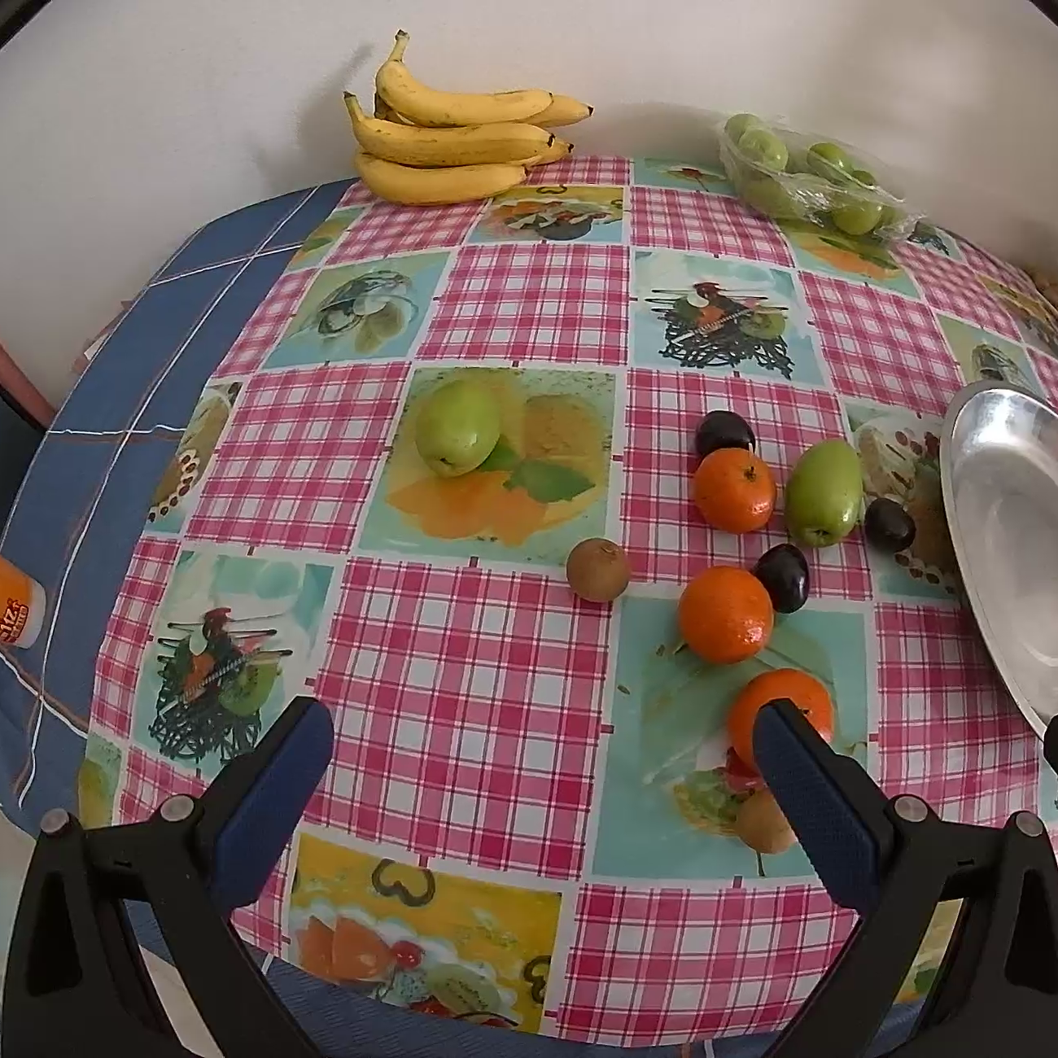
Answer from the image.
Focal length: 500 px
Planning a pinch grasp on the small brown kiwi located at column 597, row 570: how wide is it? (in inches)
Around 1.0 inches across.
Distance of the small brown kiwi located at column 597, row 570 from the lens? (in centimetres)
Roughly 18.7 centimetres from the viewpoint.
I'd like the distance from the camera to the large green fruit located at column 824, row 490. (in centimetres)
That's 18.1 centimetres.
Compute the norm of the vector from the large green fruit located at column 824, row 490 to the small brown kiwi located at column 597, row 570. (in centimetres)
Approximately 10.1 centimetres.
